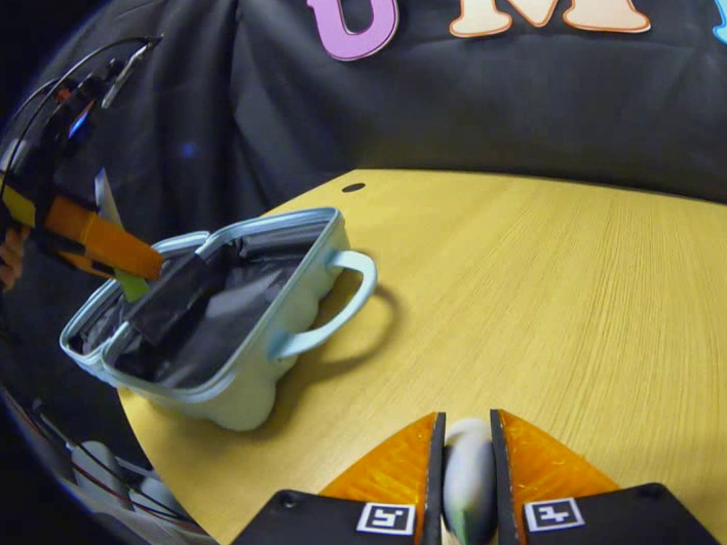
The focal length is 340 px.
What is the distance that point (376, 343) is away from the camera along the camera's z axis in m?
0.308

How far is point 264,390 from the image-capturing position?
0.258m

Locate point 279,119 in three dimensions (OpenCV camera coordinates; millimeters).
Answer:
(-309, -545, 944)

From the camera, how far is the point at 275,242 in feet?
1.544

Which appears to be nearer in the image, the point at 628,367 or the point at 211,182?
the point at 628,367

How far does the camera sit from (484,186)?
1.895ft

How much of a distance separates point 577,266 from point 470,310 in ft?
0.467

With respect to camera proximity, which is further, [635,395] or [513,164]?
[513,164]

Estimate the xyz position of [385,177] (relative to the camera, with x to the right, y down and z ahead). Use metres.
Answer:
(0.045, -0.265, 0.782)

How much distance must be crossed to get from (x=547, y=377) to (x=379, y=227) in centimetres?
38.3

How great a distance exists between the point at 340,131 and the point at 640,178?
0.736 meters

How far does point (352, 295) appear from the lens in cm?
38.4

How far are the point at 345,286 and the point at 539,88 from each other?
0.513 m

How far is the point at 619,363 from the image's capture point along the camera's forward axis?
19.2 cm

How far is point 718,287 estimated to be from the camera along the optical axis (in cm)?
19.6

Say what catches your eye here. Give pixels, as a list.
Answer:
- thin dark cable [85,59]

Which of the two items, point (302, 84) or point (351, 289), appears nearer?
point (351, 289)

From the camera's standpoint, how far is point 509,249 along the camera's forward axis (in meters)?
0.377
